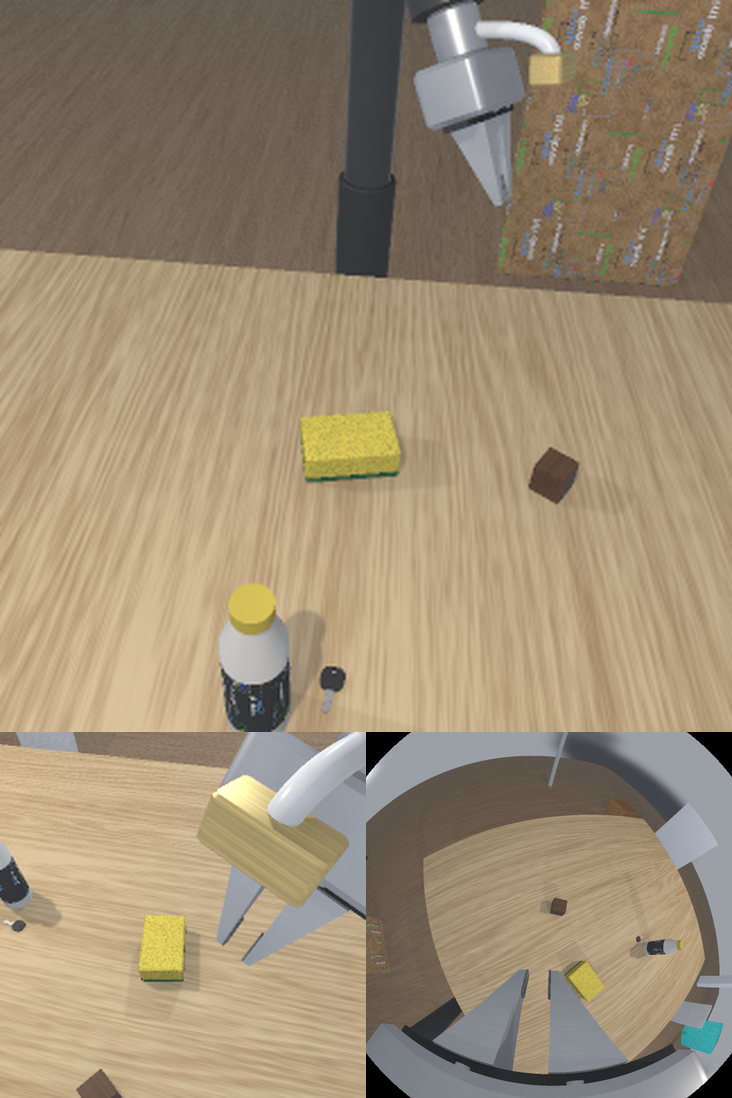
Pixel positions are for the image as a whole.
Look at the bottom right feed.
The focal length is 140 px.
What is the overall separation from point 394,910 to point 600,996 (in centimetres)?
183.1

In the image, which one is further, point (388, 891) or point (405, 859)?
point (405, 859)

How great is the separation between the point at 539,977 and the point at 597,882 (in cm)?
32.9

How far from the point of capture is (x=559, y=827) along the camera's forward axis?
1.498 feet

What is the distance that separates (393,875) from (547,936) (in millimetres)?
1942

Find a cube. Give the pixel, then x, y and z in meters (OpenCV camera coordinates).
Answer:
[558,907], at (0.023, -0.020, 0.347)

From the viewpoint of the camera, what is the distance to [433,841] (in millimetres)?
1087

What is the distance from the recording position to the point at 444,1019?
343 mm

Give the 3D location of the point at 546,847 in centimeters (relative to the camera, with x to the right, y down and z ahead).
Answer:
(-0.9, -21.7, 42.2)

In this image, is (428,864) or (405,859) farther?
(405,859)

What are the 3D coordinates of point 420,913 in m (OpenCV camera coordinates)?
(-1.163, -0.021, 0.922)

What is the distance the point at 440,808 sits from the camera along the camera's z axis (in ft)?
3.942

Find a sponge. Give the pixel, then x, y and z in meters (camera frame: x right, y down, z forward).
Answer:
(585,980), at (0.089, 0.161, 0.316)

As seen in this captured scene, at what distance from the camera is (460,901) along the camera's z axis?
332mm

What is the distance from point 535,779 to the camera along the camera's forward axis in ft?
5.451

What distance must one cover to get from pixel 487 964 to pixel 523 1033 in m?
0.214

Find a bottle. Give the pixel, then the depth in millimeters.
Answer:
(663, 946), 329 millimeters

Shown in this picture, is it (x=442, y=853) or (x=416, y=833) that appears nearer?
(x=442, y=853)

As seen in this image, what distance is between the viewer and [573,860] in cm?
43.0

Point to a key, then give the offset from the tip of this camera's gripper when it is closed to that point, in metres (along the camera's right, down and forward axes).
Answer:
(638, 938), offset (0.311, 0.037, 0.309)

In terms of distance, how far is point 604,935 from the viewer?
1.281 feet
